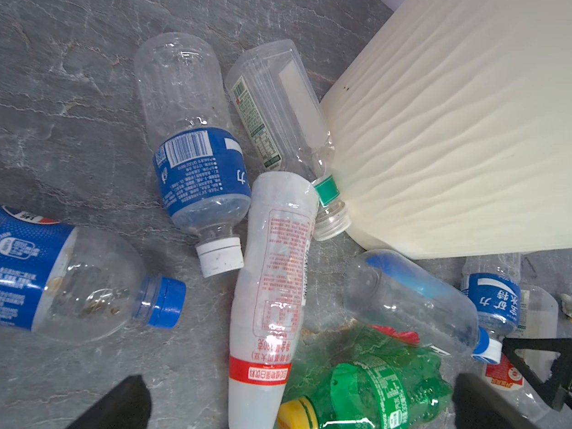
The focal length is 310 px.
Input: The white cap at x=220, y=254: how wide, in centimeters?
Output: 2.9 centimeters.
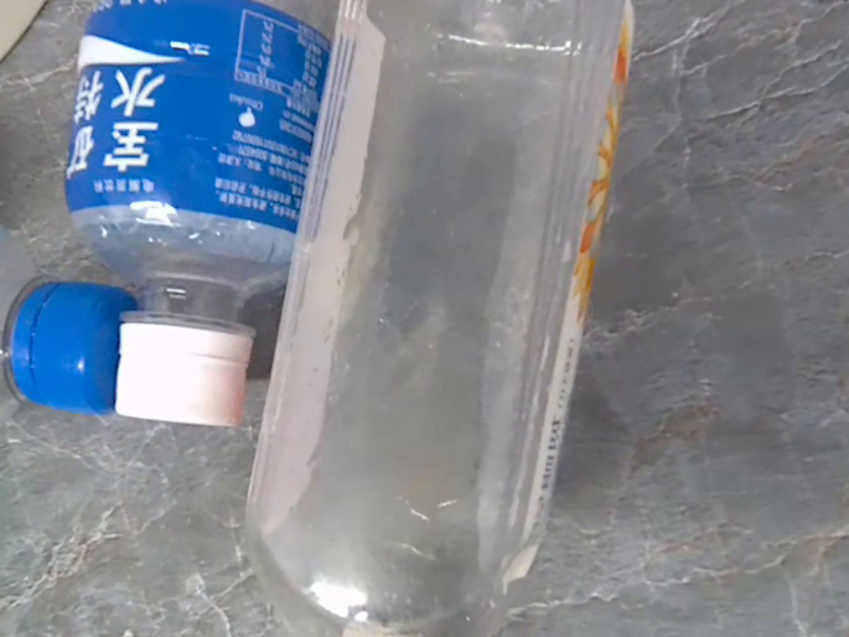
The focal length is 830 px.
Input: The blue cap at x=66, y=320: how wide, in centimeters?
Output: 2.6 centimeters.
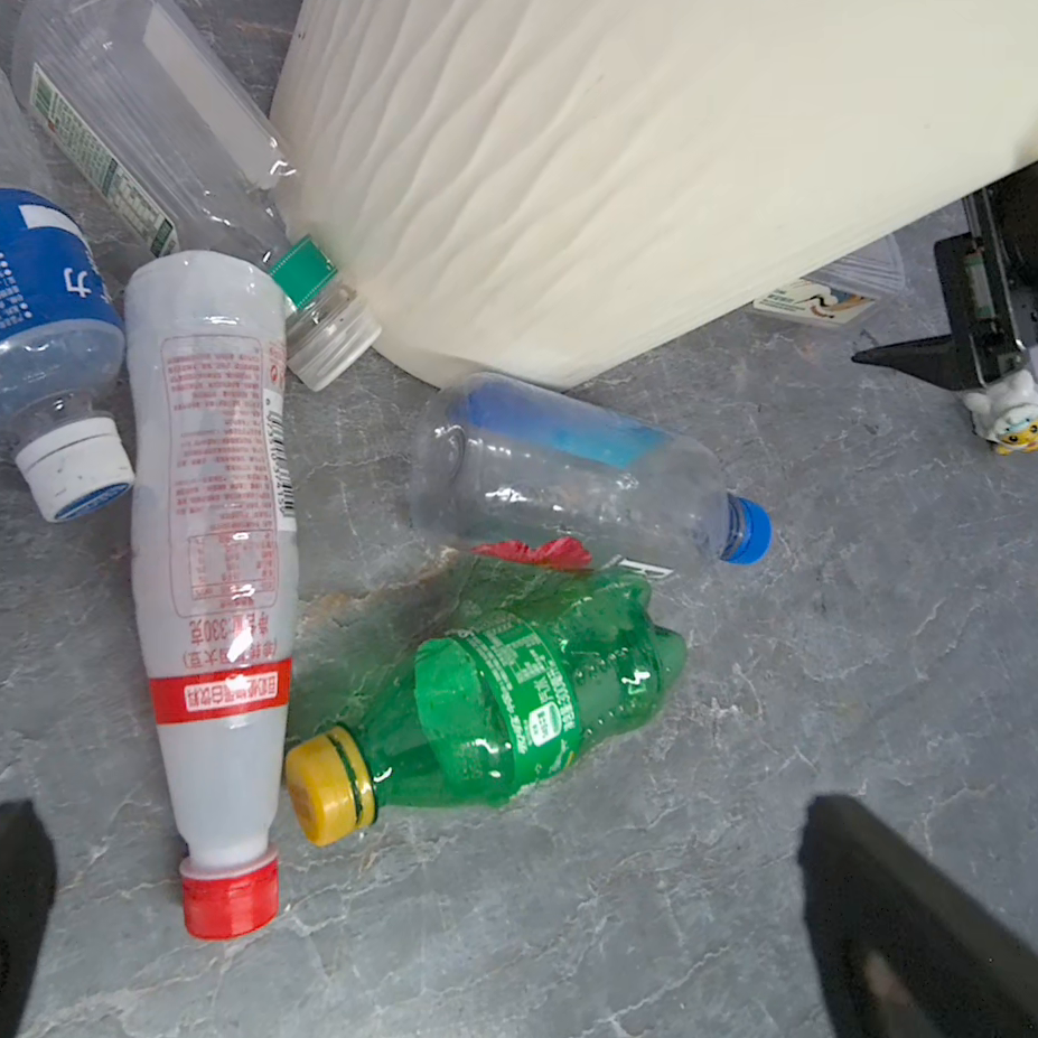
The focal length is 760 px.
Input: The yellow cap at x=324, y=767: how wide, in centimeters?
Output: 2.7 centimeters.
